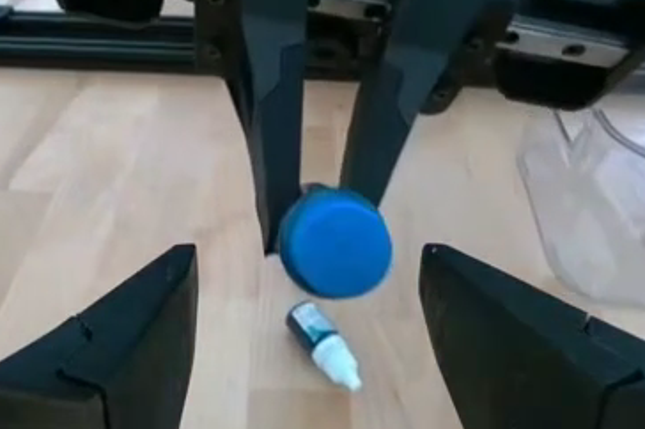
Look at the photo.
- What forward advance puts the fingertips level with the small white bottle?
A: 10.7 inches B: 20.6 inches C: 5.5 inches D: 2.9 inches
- C
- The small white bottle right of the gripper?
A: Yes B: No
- A
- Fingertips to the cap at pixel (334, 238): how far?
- 0.6 inches
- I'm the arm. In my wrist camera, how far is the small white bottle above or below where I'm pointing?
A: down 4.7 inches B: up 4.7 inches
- A
